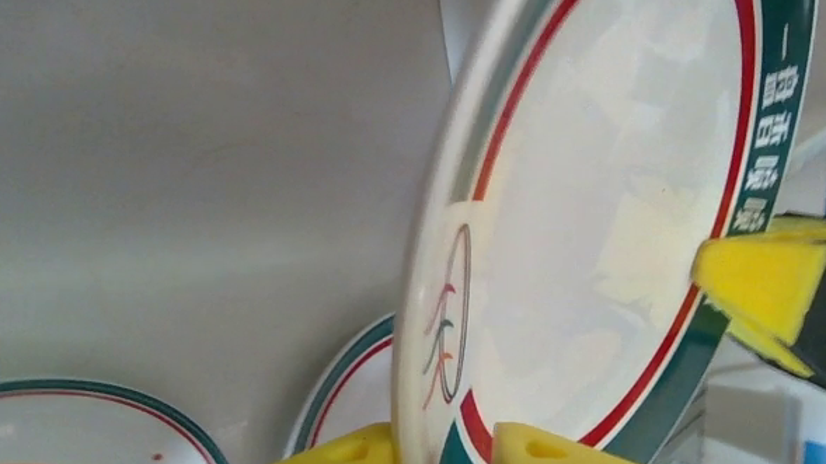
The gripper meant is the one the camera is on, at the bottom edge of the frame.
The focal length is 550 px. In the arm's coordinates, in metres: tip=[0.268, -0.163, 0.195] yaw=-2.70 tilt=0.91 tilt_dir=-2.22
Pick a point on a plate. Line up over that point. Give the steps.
Plate: at (617, 128)
Spot straight below the gripper: (105, 316)
Gap right in the image ≈ 0.072 m
Gap up in the image ≈ 0.061 m
Image right, in the arm's axes = (cos(yaw), sin(yaw)) = (cos(-2.70), sin(-2.70)) = (-0.904, -0.427)
Image up, in the arm's axes = (-sin(yaw), cos(yaw)) = (0.427, -0.904)
Move = gap right × image right + gap up × image up = 0.072 × (-0.904, -0.427) + 0.061 × (0.427, -0.904) = (-0.039, -0.086) m
Goal = tip + move = (0.268, -0.163) + (-0.039, -0.086) = (0.229, -0.249) m
Length of the move = √((-0.039)² + (-0.086)²) = 0.094 m
Already lined up (within 0.02 m)? 0.094 ≥ 0.02, so no
